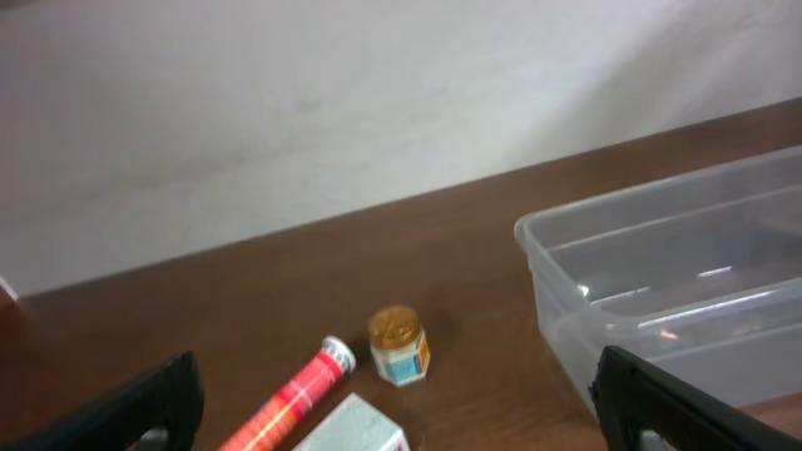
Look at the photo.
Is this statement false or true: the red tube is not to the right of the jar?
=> true
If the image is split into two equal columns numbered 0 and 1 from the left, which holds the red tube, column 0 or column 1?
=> column 0
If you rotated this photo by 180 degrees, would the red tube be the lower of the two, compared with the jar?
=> no
